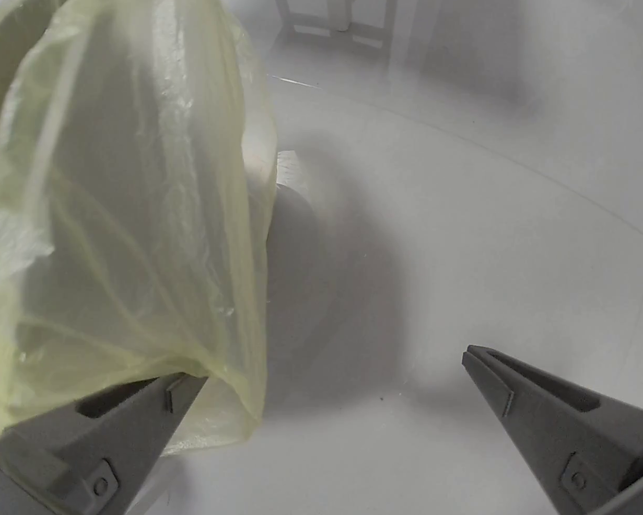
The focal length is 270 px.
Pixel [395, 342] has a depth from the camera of 26.8 centimeters.
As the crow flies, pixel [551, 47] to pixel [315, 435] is 59.2 centimeters.
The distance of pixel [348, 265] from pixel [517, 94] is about 29.5 centimeters.
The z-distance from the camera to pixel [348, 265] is 27.3 centimeters.
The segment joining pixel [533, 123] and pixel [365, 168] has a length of 21.7 centimeters.
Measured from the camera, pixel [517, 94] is 24.4 centimeters away.
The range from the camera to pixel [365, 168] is 27.0 centimeters.
